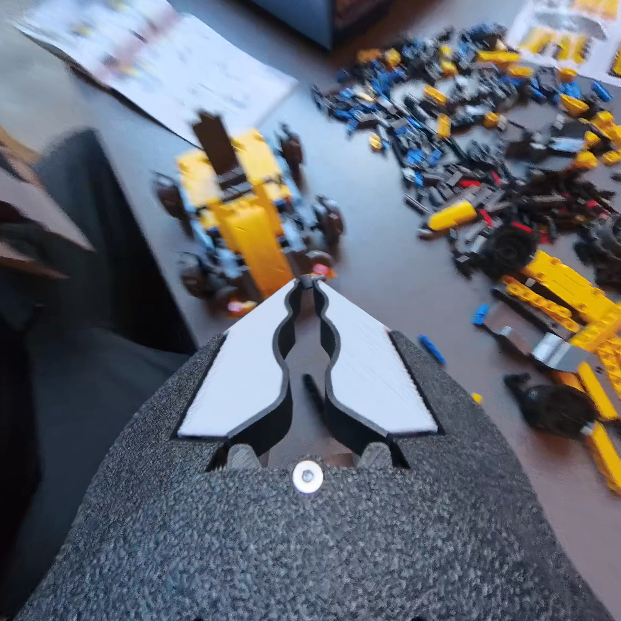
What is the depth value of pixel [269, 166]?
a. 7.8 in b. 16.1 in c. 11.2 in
a
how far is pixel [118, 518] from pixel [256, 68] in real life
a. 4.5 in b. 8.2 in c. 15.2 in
c
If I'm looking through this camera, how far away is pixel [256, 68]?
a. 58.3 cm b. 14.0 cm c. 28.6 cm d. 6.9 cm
c
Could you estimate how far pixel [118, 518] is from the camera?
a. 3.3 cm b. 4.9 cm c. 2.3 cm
b
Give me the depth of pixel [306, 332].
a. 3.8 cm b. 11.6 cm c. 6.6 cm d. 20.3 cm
d
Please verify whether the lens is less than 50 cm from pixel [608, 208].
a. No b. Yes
b
